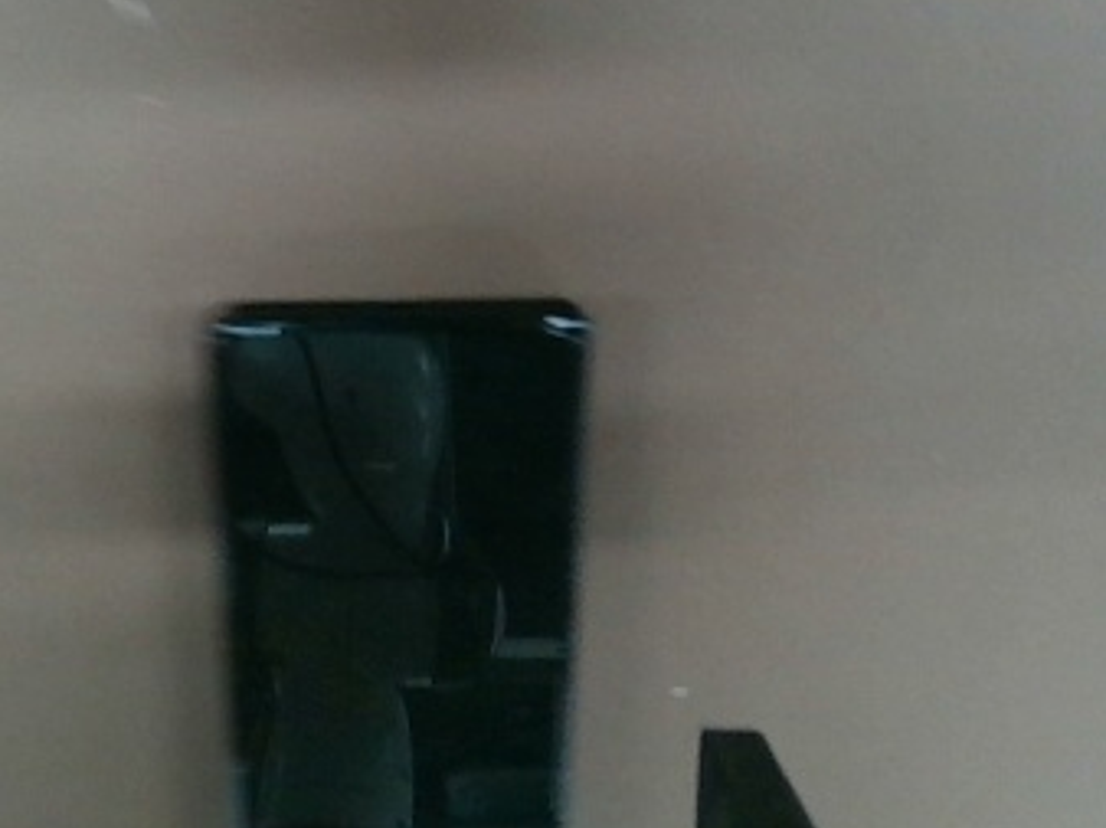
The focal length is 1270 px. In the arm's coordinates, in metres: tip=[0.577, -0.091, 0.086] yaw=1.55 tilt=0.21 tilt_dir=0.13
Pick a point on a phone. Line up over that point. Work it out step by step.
Phone: pixel (404, 639)
Going straight down, the gripper lands at: (345, 468)
Offset right in the picture ≈ 0.011 m
Offset up in the picture ≈ -0.038 m
Picture right, in the arm's axes = (cos(yaw), sin(yaw)) = (cos(1.55), sin(1.55)) = (0.021, 1.000)
Picture up, in the arm's axes = (-sin(yaw), cos(yaw)) = (-1.000, 0.021)
Move = offset right × picture right + offset up × picture up = 0.011 × (0.021, 1.000) + (-0.038) × (-1.000, 0.021) = (0.038, 0.010) m
New position = tip + move = (0.577, -0.091) + (0.038, 0.010) = (0.615, -0.081) m
Distance to move = √(0.038² + 0.010²) = 0.039 m
Lined up already (within 0.02 m)? 0.039 ≥ 0.02, so no
